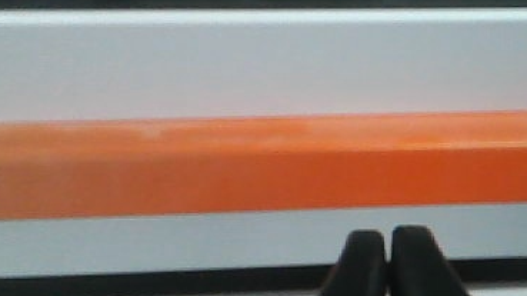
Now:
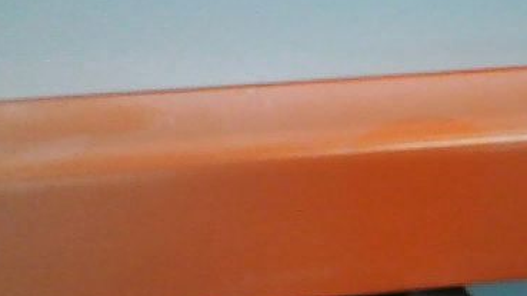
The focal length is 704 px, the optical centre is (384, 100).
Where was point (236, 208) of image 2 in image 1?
[350, 154]
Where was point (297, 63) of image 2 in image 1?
[373, 93]
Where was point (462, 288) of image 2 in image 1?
on the gripper
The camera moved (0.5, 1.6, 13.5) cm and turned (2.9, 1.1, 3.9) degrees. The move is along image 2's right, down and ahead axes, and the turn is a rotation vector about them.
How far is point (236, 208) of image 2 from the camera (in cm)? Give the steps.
In image 1: (350, 154)
Lens distortion: small
With the camera's turn undone = (350, 154) rotated by (-2.9, -1.1, -3.9) degrees = (341, 193)
Parallax in x = 341 − 236 = 105 px
Pixels from centre = 341 − 384 = -43 px
Depth = (focal length × move right − pixels from centre × move ahead) ÷ parallax = (704 × 0.5 − (-43) × 13.5) ÷ 105 = (352 − (-580.5)) ÷ 105 = 932.5 ÷ 105 = 8.9 cm
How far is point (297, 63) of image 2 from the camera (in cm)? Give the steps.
In image 1: (373, 93)
Lens distortion: small
With the camera's turn undone = (373, 93) rotated by (-2.9, -1.1, -3.9) degrees = (360, 130)
Parallax in y = 130 − 63 = 67 px
Pixels from centre = 130 − 100 = 30 px
Depth = (focal length × move down − pixels from centre × move ahead) ÷ parallax = (704 × 1.6 − 30 × 13.5) ÷ 67 = (1126.4 − 405) ÷ 67 = 721.4 ÷ 67 = 10.8 cm
